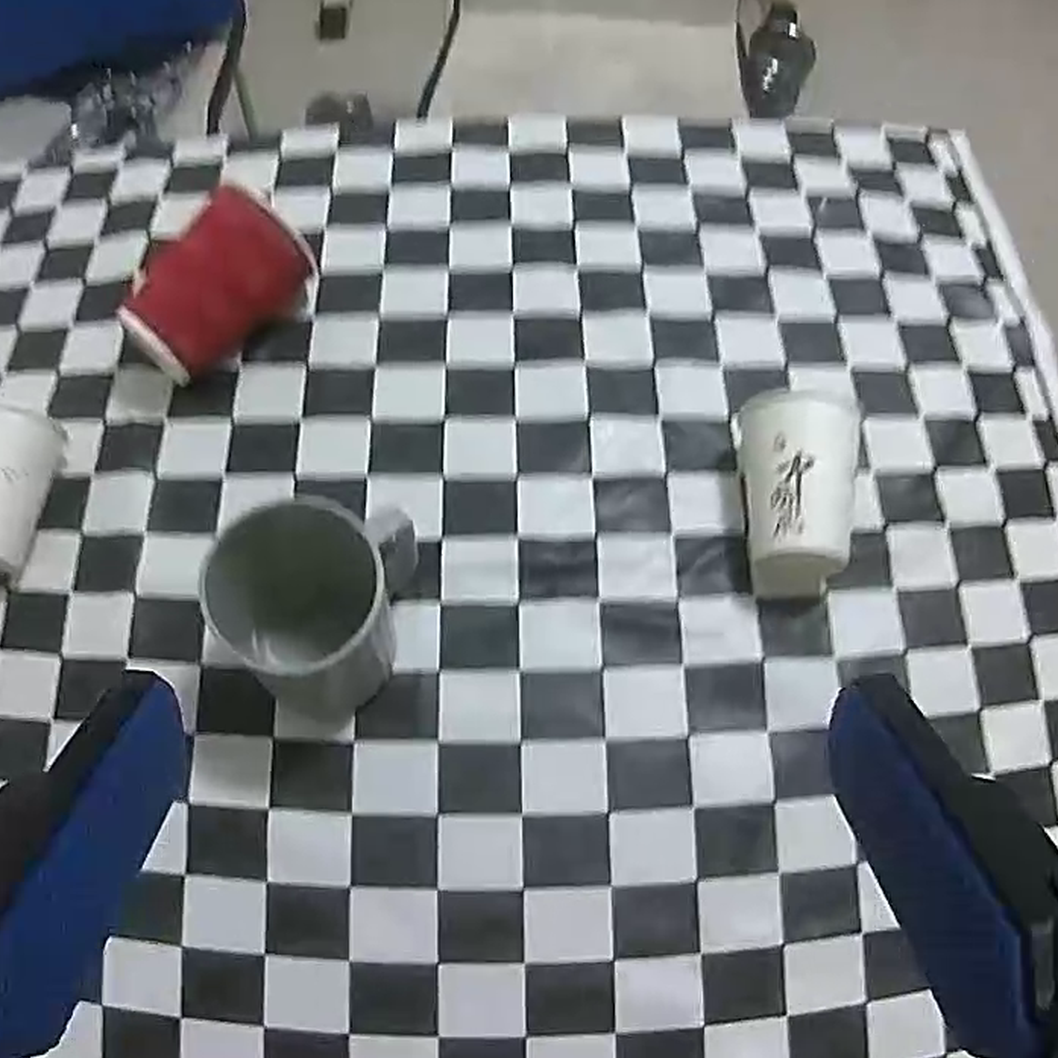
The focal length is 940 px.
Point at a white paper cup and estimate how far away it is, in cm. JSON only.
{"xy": [800, 437], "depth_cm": 49.0}
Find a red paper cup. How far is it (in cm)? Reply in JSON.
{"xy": [236, 273], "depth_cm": 54.9}
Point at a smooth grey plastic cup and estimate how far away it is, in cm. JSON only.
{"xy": [295, 589], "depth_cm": 45.1}
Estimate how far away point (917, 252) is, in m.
0.65
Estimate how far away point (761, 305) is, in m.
0.62
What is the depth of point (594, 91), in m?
1.17
